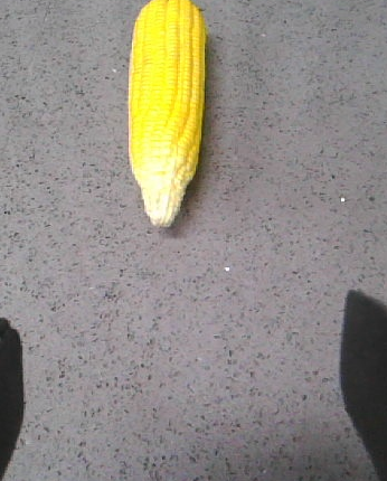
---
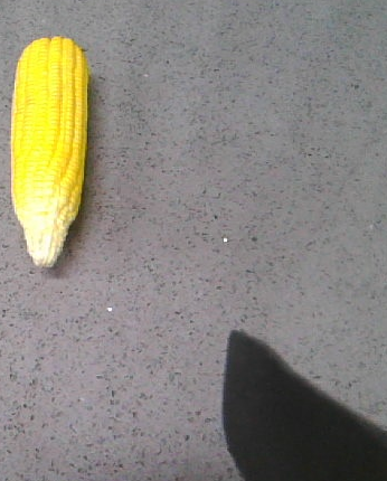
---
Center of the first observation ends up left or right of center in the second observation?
left

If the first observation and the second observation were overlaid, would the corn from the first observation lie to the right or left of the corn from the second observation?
right

